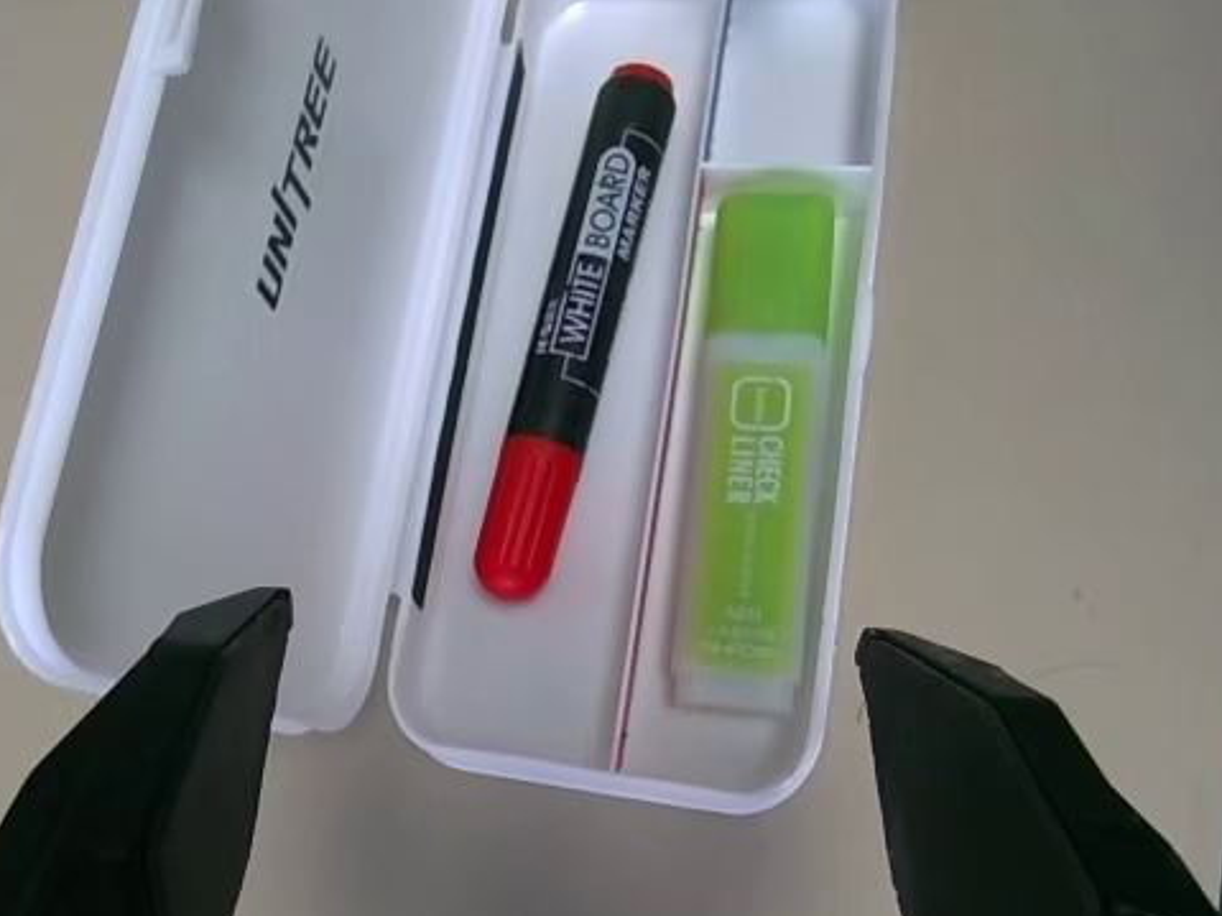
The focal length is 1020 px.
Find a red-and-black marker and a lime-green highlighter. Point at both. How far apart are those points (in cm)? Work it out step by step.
Red-and-black marker: at (636, 108), depth ~ 22.5 cm
Lime-green highlighter: at (766, 355), depth ~ 20.8 cm
Difference in the image plane ~ 6.5 cm
Depth difference = 22.5 - 20.8 = 1.7 cm
Total distance = sqrt(difference in the image plane**2 + depth difference**2) = sqrt(6.5**2 + 1.7**2) = 6.7 cm
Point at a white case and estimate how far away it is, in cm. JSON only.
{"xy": [220, 445], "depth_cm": 17.3}
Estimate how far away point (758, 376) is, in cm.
20.7
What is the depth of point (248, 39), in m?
0.173
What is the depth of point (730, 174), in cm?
22.5
